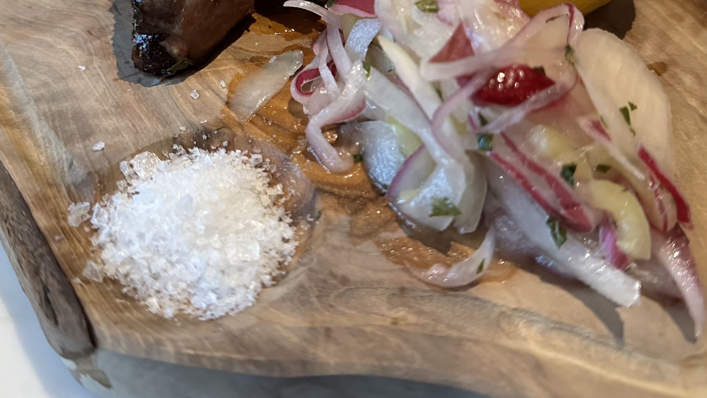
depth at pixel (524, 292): 6.7 in
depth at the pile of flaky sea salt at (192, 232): 6.9 in
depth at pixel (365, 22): 7.9 in
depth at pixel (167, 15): 8.3 in
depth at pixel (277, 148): 7.8 in
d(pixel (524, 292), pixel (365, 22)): 2.7 in
